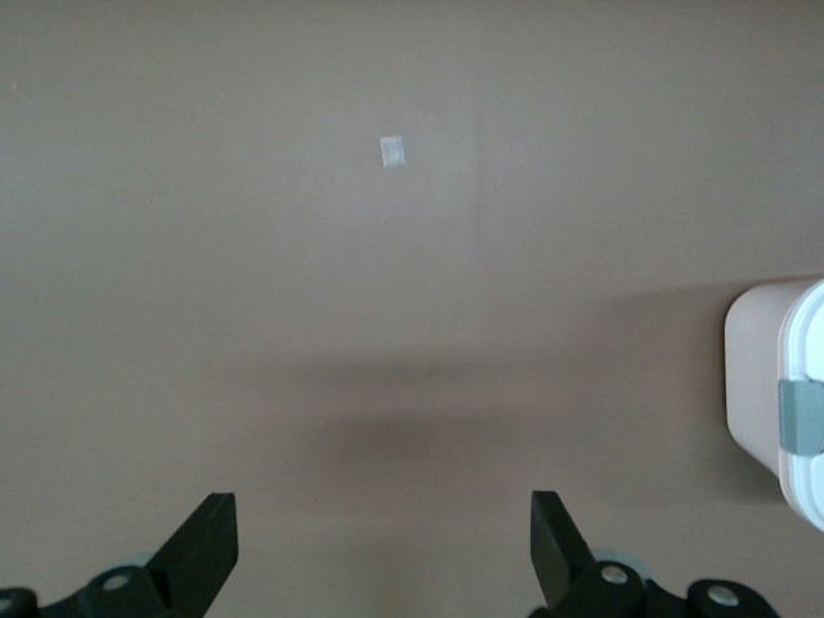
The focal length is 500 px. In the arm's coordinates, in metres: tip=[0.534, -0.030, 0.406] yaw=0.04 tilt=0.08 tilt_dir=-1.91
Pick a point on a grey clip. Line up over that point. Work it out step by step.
Grey clip: at (800, 398)
Going straight down, the gripper lands at: (417, 313)
Gap right in the image: about 0.323 m
Gap up in the image: about -0.053 m
Image right, in the arm's axes = (cos(yaw), sin(yaw)) = (cos(0.04), sin(0.04)) = (0.999, 0.040)
Image up, in the arm's axes = (-sin(yaw), cos(yaw)) = (-0.040, 0.999)
Move = gap right * image right + gap up * image up = 0.323 * (0.999, 0.040) + (-0.053) * (-0.040, 0.999) = (0.325, -0.040) m
New position = tip + move = (0.534, -0.030) + (0.325, -0.040) = (0.859, -0.070) m
Length of the move = sqrt(0.325^2 + (-0.040)^2) = 0.327 m
Lined up before the move (within 0.02 m)? 0.327 >= 0.02, so no
